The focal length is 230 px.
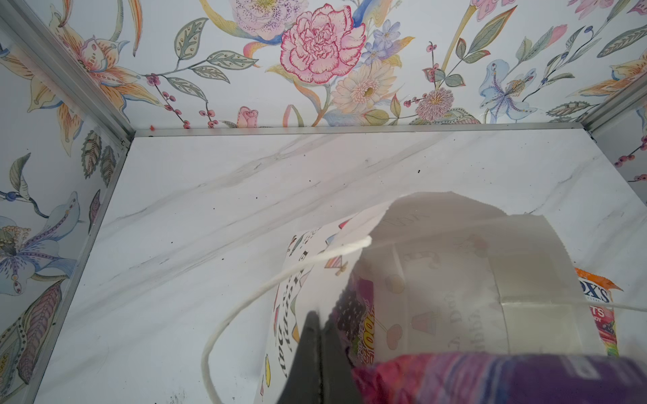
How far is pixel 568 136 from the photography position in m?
0.565

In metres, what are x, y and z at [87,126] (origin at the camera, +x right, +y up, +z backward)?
(-0.456, 0.130, -0.442)

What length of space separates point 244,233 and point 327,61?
1.115 feet

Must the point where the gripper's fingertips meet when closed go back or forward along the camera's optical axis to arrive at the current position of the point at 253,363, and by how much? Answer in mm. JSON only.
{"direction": "forward", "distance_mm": 227}

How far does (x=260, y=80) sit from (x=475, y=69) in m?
0.454

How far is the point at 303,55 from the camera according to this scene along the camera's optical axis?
1.377 feet

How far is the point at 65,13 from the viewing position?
0.337 m

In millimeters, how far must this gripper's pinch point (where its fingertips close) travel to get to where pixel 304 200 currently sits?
351

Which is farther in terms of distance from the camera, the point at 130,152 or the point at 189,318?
the point at 130,152

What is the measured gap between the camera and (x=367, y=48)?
0.422 meters

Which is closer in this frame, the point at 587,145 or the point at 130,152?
the point at 130,152

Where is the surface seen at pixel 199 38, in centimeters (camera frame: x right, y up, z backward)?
(-20.3, 24.9, -38.1)

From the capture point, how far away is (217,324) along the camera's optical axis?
0.341 metres

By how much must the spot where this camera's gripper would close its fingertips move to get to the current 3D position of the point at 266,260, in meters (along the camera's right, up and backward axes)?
(-0.092, -0.052, -0.292)

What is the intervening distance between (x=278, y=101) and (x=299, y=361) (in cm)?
49.5

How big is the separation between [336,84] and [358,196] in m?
0.224

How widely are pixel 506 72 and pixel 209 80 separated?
63.3cm

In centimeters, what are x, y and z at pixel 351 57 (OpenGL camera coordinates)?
(5.9, 24.9, -43.2)

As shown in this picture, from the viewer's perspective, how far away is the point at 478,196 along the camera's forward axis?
0.467 m

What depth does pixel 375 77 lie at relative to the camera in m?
0.472

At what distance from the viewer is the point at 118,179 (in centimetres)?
44.1

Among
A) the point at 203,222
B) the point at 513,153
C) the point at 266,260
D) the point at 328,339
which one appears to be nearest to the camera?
the point at 328,339

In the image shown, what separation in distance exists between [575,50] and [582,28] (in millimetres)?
49

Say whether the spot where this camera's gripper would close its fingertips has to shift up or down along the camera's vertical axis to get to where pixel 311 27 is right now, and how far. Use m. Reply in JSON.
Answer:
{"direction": "up", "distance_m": 0.319}

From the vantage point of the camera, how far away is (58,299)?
379mm

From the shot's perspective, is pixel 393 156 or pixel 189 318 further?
pixel 393 156

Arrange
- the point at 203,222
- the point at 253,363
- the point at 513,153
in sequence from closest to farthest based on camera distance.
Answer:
the point at 253,363, the point at 203,222, the point at 513,153
